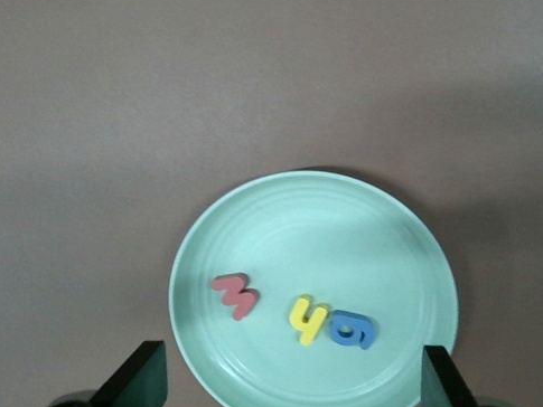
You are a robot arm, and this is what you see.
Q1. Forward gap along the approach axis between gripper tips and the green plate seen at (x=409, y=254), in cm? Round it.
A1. Approximately 14 centimeters.

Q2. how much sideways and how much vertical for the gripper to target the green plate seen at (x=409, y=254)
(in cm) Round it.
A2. 7 centimeters right, then 1 centimeter up.

